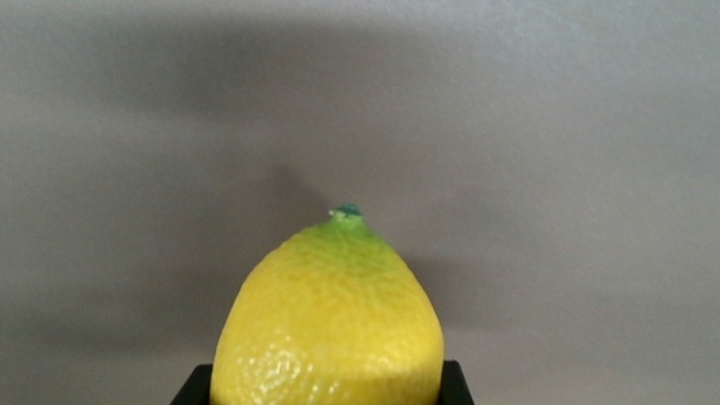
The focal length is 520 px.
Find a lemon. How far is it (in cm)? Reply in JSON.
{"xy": [327, 361], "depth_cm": 12.1}
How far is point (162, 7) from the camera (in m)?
0.172
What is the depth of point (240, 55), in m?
0.177
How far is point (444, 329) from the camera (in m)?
0.211
